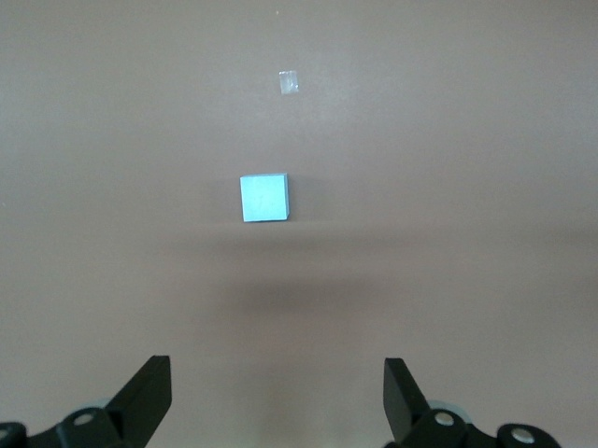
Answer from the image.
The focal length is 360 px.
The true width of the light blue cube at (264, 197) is 2.4 inches.
